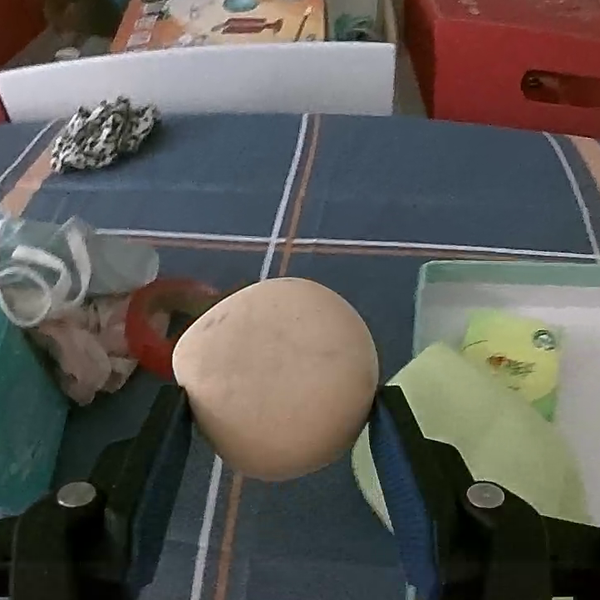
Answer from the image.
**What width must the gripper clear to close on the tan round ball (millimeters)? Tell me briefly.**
Best guess: 46 mm.

